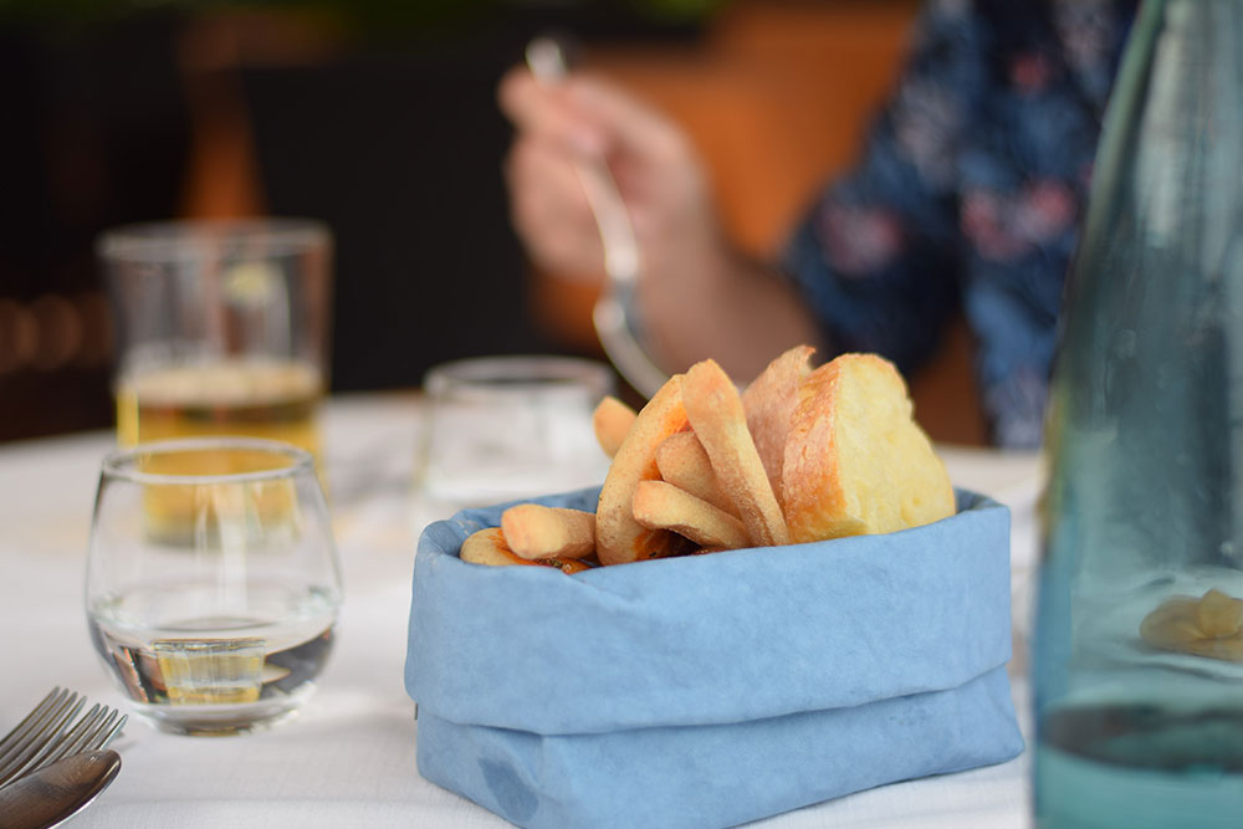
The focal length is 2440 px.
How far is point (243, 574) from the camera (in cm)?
72.8
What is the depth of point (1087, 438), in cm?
54.3
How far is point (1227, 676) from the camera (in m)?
0.528
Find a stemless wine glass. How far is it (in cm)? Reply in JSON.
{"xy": [213, 582], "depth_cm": 72.8}
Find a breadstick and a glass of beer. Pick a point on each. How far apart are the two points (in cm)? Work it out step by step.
Breadstick: pixel (732, 451), depth ≈ 62.1 cm
Glass of beer: pixel (219, 328), depth ≈ 101.3 cm
Offset across the image ≈ 20.1 cm
Depth offset = 101.3 − 62.1 = 39.2 cm
Distance = √(offset across the image² + depth offset²) = √(20.1² + 39.2²) = 44.1 cm
